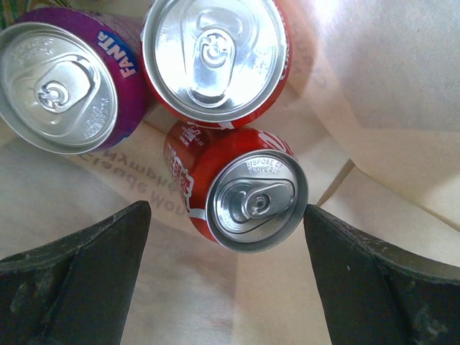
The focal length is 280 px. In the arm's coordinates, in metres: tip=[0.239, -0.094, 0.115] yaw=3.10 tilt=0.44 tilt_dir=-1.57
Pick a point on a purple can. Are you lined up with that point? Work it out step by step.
Purple can: pixel (74, 89)
Spot straight below the gripper: (231, 209)
Offset right in the image: about -0.064 m
Offset up in the image: about 0.064 m
Image right, in the arm's axes = (cos(yaw), sin(yaw)) = (cos(3.10), sin(3.10)) = (-0.999, 0.042)
Image up, in the arm's axes = (-sin(yaw), cos(yaw)) = (-0.042, -0.999)
Move = offset right * image right + offset up * image up = -0.064 * (-0.999, 0.042) + 0.064 * (-0.042, -0.999) = (0.061, -0.067) m
Target = tip + move = (0.239, -0.094) + (0.061, -0.067) = (0.300, -0.161) m
Length of the move = sqrt(0.061^2 + (-0.067)^2) = 0.091 m
Lined up (within 0.02 m)? 0.091 >= 0.02, so no
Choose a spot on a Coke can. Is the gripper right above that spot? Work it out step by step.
Coke can: pixel (240, 177)
Spot straight below the gripper: (231, 209)
Offset right in the image: about 0.004 m
Offset up in the image: about 0.028 m
Image right, in the arm's axes = (cos(yaw), sin(yaw)) = (cos(3.10), sin(3.10)) = (-0.999, 0.042)
Image up, in the arm's axes = (-sin(yaw), cos(yaw)) = (-0.042, -0.999)
Move = offset right * image right + offset up * image up = 0.004 * (-0.999, 0.042) + 0.028 * (-0.042, -0.999) = (-0.005, -0.028) m
Target = tip + move = (0.239, -0.094) + (-0.005, -0.028) = (0.234, -0.122) m
Length of the move = sqrt((-0.005)^2 + (-0.028)^2) = 0.028 m
Lined up (within 0.02 m)? 0.028 >= 0.02, so no
